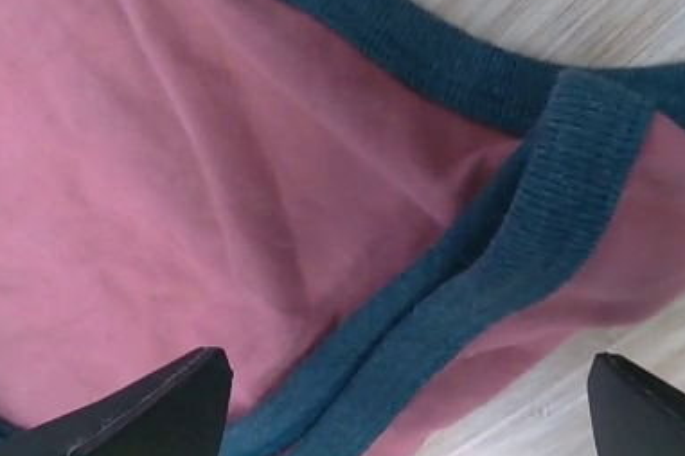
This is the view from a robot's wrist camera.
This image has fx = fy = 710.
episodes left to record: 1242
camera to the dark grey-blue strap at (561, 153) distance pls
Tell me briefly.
Roughly 12.9 cm.
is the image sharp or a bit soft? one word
Soft
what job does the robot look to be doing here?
It looks like it's handling a piece of clothing, maybe to fold or flatten it.
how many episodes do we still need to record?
There are 1242 episodes left to record.
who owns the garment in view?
Can't tell who owns it from the photo.
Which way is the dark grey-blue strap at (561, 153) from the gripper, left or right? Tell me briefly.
Easy: right.
